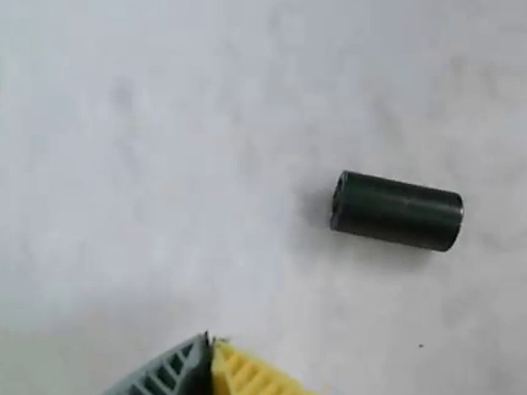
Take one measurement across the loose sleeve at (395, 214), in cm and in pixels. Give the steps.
Real size ≈ 1.7 cm
Edges: (391, 241), (402, 182)
Size in the image = √((402 − 391)² + (241 − 182)²) = 60 px
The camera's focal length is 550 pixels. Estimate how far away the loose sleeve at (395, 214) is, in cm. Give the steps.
Depth = focal length × real size / size in the image = 550 × 1.7 / 60 = 15.6 cm
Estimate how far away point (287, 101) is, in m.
0.175
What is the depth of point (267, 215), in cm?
16.3
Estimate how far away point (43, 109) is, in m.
0.170
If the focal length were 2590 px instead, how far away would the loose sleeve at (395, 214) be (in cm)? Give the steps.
Depth = focal length × real size / size in the image = 2590 × 1.7 / 60 = 73.4 cm
